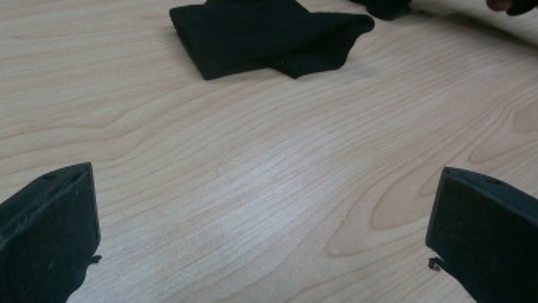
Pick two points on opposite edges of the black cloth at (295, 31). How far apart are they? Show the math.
True size ≈ 13.0 cm
Opposite edges: (178, 33), (370, 30)
Size in the image = √((370 − 178)² + (33 − 30)²) = 192 px
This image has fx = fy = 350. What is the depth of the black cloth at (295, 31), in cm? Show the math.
Depth = focal length × true size / size in the image = 350 × 13.0 / 192 = 23.7 cm
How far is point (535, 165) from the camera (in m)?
0.20
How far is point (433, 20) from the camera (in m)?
0.34
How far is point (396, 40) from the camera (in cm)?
29.7
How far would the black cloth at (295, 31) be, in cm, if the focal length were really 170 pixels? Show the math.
Depth = focal length × true size / size in the image = 170 × 13.0 / 192 = 11.5 cm
